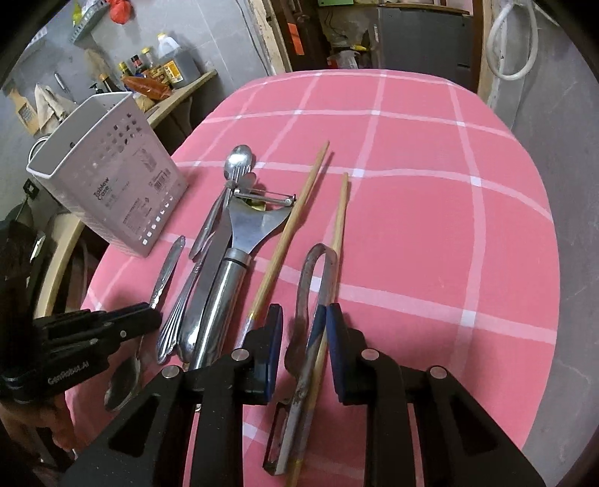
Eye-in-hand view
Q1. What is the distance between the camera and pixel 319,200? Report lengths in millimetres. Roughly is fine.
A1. Relative to the camera, pixel 319,200 sits at a depth of 177 mm.

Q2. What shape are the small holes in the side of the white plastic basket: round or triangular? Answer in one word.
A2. Round

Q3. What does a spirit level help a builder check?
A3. It helps check whether a surface is perfectly horizontal or vertical.

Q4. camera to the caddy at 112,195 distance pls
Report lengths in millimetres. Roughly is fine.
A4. Seen from the camera, the caddy at 112,195 lies at a depth of 147 mm.

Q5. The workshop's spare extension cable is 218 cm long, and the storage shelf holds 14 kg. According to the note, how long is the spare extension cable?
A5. 218 cm

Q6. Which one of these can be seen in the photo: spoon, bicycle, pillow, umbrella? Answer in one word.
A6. Spoon

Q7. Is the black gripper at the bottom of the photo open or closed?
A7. It is open

